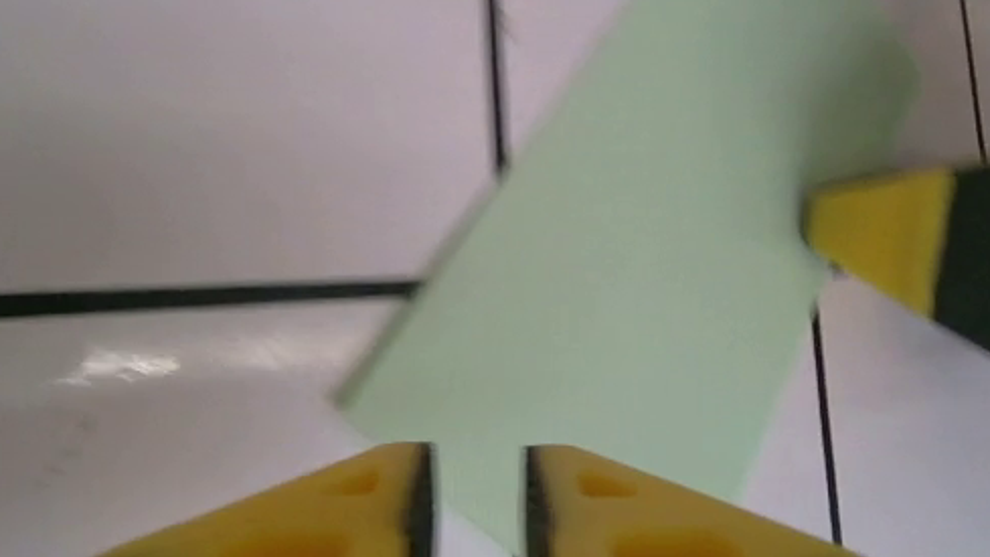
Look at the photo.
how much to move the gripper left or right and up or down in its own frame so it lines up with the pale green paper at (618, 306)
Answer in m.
0.032 right, 0.033 down
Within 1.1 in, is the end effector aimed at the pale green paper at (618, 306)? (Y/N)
N
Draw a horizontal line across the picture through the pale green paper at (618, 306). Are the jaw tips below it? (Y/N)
Y
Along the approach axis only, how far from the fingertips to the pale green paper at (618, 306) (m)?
0.083
